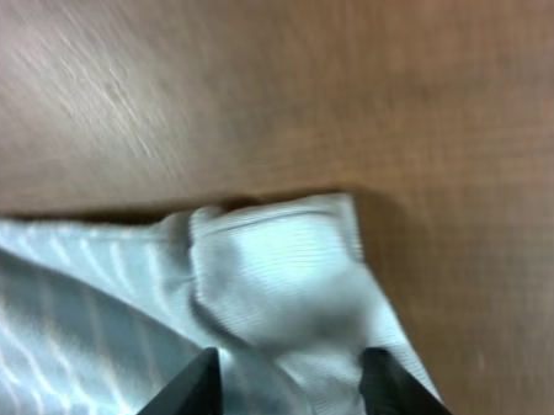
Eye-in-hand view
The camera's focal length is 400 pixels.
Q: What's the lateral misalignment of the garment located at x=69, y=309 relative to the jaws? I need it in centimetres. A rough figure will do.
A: Lining my fingers up with the garment located at x=69, y=309 takes a sideways move of 6 cm to the left.
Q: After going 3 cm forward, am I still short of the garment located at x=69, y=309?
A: no
